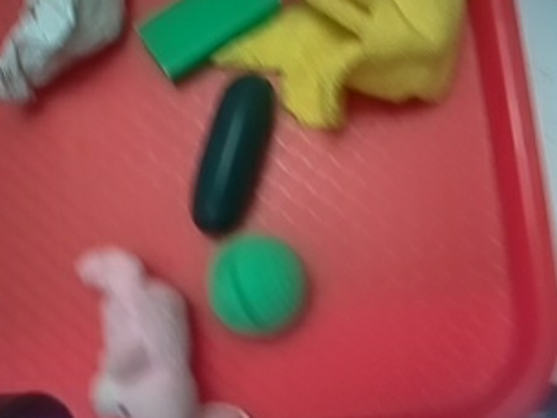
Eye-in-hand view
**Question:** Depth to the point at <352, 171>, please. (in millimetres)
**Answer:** About 275 millimetres.

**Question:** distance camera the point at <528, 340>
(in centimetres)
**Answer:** About 25.8 centimetres.

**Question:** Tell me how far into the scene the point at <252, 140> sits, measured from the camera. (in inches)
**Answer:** About 10.4 inches.

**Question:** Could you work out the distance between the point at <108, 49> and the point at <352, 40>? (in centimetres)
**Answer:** About 11.7 centimetres.

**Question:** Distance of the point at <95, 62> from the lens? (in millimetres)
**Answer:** About 289 millimetres.

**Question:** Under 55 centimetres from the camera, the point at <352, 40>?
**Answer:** Yes.

